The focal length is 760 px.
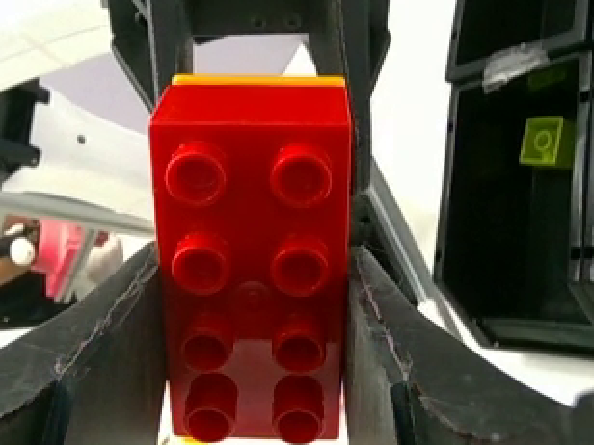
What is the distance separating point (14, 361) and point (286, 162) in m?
0.051

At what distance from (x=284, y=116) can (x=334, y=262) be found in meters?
0.027

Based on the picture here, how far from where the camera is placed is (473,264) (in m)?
0.516

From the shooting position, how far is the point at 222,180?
12.1 centimetres

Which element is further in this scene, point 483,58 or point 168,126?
point 483,58

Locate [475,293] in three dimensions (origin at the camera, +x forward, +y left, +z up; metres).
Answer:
(0.516, -0.120, -0.047)

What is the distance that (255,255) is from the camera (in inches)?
5.18

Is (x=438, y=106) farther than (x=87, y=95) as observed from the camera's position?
No

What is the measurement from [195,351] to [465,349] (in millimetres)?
62

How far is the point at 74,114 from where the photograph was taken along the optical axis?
1.711ft

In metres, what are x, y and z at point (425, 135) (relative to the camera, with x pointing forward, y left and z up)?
(0.674, -0.114, 0.078)

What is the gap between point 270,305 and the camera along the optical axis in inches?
5.36

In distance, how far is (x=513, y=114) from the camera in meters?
0.528

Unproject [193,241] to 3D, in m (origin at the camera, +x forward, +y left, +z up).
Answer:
(0.127, 0.017, -0.003)

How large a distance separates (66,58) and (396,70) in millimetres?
415

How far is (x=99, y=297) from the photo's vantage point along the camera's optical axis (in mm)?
111

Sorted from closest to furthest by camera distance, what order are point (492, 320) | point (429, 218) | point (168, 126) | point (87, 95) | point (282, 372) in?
point (168, 126), point (282, 372), point (492, 320), point (429, 218), point (87, 95)

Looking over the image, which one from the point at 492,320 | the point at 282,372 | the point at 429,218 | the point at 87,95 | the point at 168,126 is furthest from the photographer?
the point at 87,95

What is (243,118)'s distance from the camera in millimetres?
121

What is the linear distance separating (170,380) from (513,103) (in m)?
0.422

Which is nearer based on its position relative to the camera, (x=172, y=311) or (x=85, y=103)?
(x=172, y=311)

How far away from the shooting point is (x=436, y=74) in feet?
2.213

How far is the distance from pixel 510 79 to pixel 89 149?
11.28 inches
